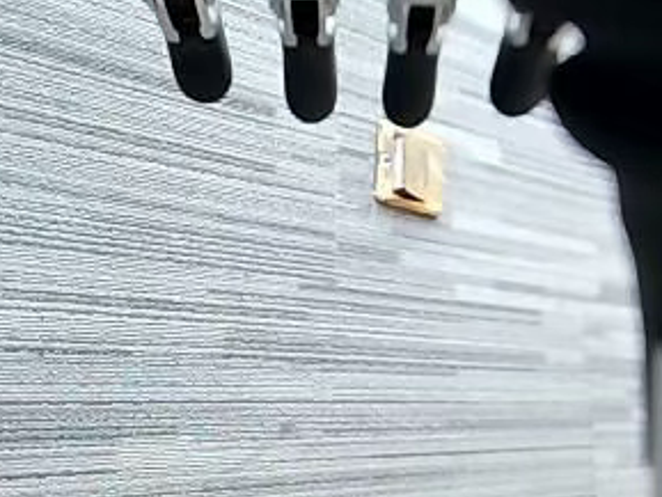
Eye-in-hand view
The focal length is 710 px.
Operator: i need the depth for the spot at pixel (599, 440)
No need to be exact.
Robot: 39 inches
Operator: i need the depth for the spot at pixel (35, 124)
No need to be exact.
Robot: 25 inches
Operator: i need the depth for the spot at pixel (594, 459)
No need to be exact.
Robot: 39 inches
